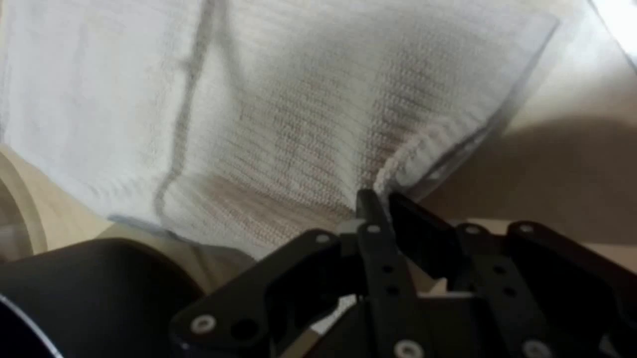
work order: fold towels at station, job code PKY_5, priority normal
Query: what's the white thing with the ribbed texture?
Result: it's a cloth, probably a towel.
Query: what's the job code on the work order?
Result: the job code is PKY_5.
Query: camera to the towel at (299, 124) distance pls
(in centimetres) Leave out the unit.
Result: 19.3
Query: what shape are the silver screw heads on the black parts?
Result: they're round.
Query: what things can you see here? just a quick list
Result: white cloth, black gripper, pale tabletop
